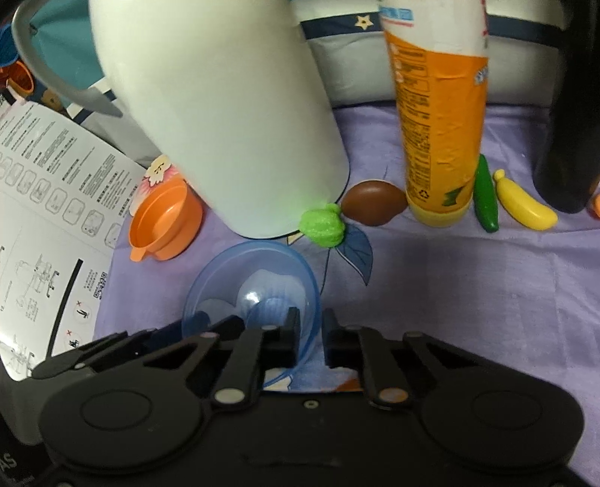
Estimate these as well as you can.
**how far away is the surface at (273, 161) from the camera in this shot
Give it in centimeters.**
From where the picture was taken, the surface at (273, 161) is about 18.8 cm away.

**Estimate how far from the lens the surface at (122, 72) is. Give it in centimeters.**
The distance between the lens and the surface at (122, 72) is 11.2 cm.

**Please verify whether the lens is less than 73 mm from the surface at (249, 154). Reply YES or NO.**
NO

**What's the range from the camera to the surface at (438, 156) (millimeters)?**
The surface at (438, 156) sits 143 mm from the camera.

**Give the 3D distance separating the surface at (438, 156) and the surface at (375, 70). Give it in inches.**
A string stretched from the surface at (438, 156) to the surface at (375, 70) would measure 5.6 in.

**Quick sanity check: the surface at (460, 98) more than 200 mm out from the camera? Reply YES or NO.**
NO

